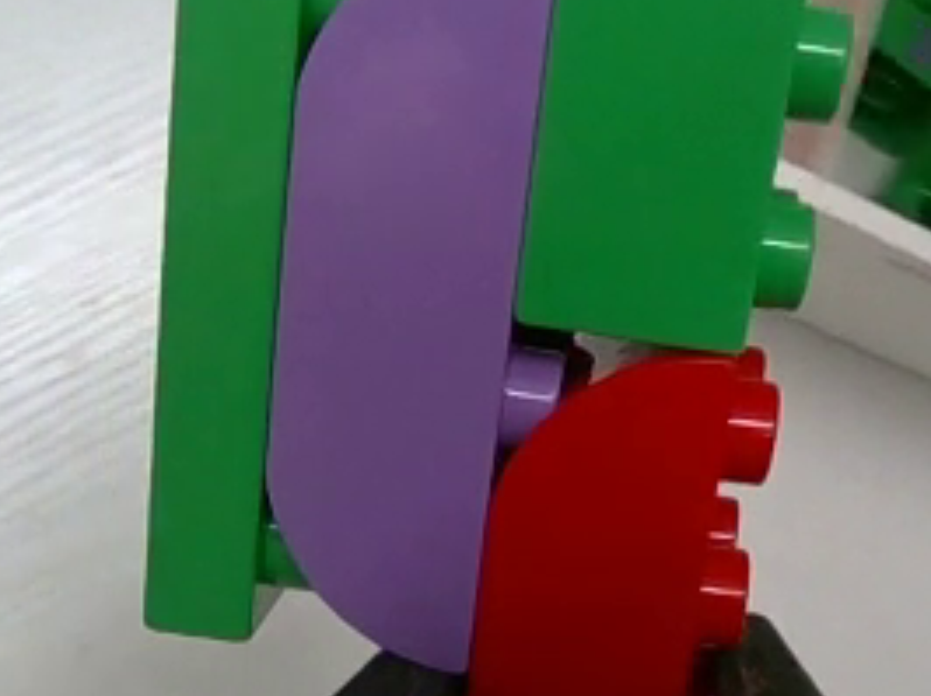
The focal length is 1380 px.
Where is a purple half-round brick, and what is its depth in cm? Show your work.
Location: (418, 82)
Edges: (286, 267), (512, 294)
Apparent size = √((512 − 286)² + (294 − 267)²) = 228 px
Real size ≈ 1.9 cm
Distance = focal length × real size / apparent size = 1380 × 1.9 / 228 = 11.5 cm
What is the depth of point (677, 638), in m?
0.121
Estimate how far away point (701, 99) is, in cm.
10.7
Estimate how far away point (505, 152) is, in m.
0.109
